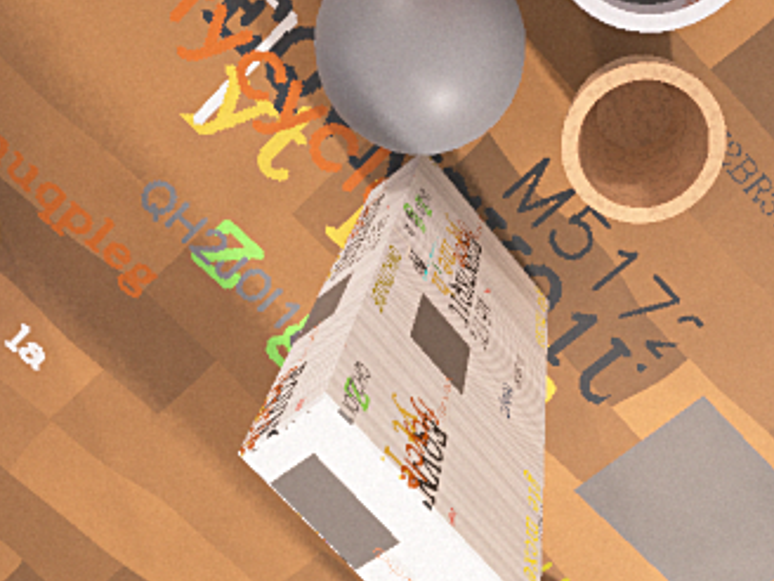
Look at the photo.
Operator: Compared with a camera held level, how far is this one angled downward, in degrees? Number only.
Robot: 65
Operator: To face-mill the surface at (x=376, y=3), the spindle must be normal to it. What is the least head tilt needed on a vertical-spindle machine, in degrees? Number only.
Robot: 37
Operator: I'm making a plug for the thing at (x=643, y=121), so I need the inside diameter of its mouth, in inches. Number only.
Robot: 1.4
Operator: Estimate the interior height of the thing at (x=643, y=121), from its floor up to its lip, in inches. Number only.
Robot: 1.6
